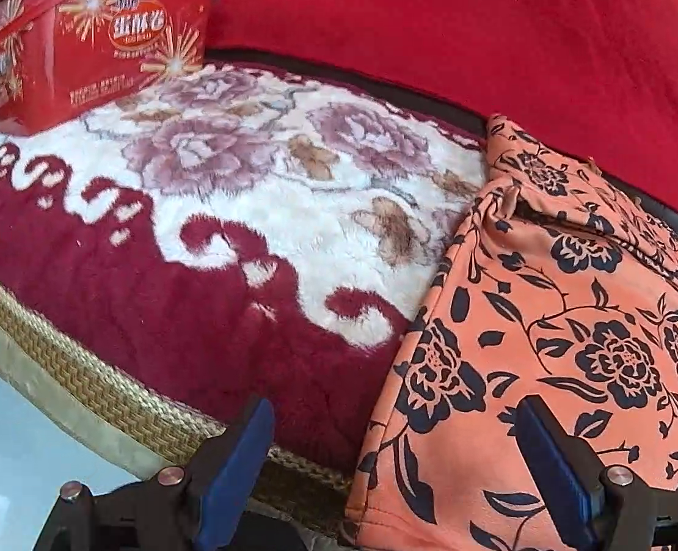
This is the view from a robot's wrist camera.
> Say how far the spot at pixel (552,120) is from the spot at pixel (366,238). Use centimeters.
44.7 centimeters
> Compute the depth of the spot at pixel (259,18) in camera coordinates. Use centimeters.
52.5 centimeters
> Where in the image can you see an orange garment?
(565,369)
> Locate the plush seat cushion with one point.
(162,272)
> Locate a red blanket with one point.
(516,33)
